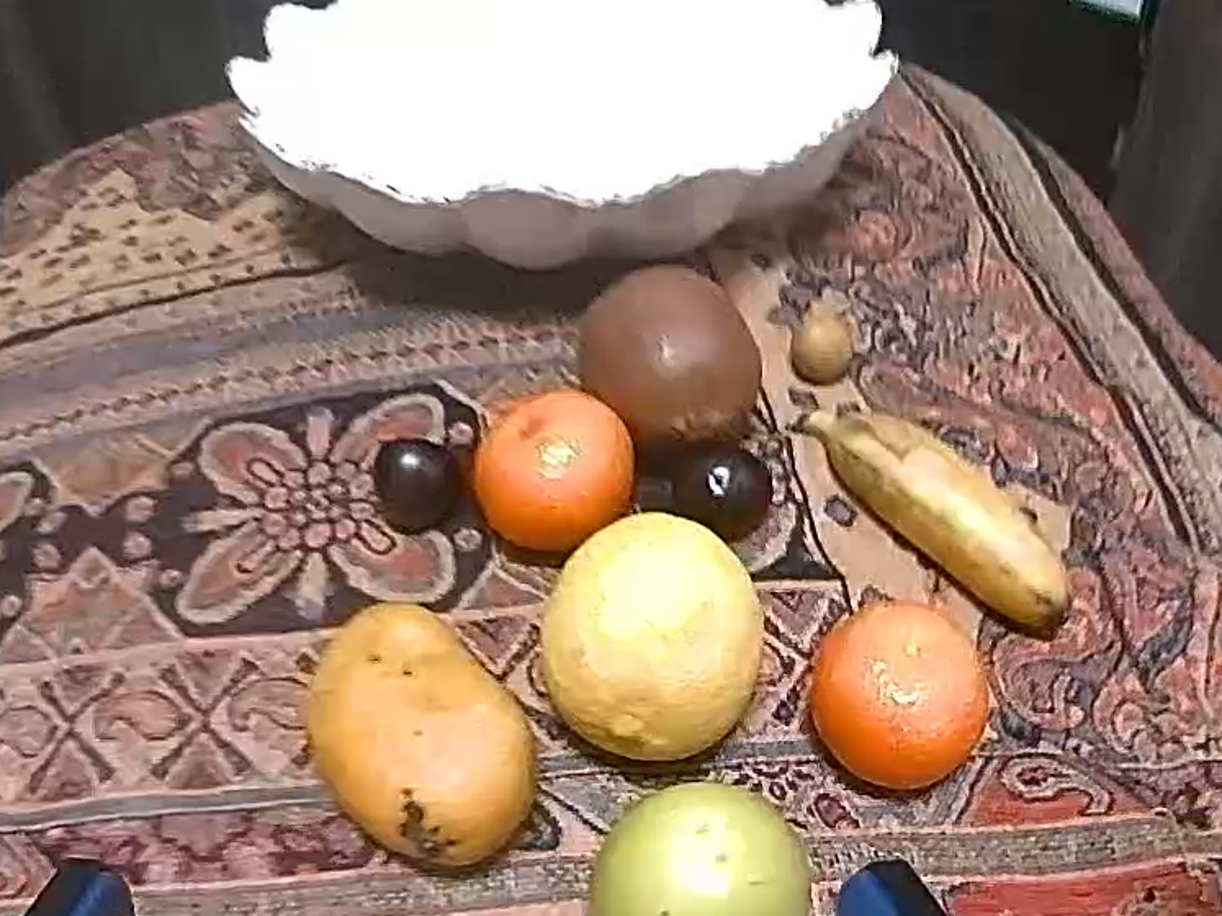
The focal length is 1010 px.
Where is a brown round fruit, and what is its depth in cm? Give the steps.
Position in the image: (663, 341)
Endpoints: (578, 363), (756, 347)
Size in the image = sqrt((756 - 578)^2 + (363 - 347)^2) = 179 px
Physical size ≈ 5.5 cm
Depth = focal length * physical size / size in the image = 1010 * 5.5 / 179 = 31.0 cm
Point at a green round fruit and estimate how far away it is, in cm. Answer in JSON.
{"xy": [700, 887], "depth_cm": 19.1}
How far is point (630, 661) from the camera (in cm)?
22.3
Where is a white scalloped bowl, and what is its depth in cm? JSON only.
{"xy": [573, 97], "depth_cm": 45.1}
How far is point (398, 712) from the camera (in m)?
0.231
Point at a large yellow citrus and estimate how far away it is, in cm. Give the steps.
Position in the image: (655, 606)
Endpoints: (651, 512), (651, 759)
Size in the image = 759 - 512 = 247 px
Physical size ≈ 5.9 cm
Depth = focal length * physical size / size in the image = 1010 * 5.9 / 247 = 24.1 cm
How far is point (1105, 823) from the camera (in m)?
0.215
